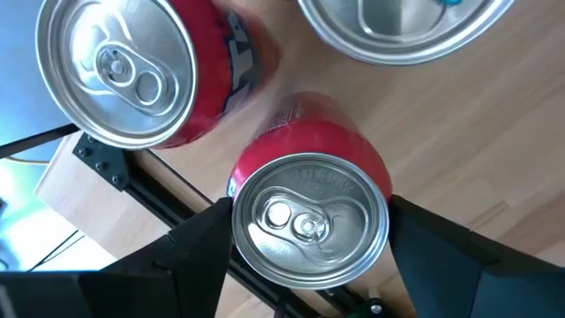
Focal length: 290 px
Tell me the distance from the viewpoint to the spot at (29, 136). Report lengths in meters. 0.17
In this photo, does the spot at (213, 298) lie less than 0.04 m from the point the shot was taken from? No.
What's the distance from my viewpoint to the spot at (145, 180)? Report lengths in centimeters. 29
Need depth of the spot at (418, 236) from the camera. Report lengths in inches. 3
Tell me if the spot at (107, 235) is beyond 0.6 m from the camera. No.
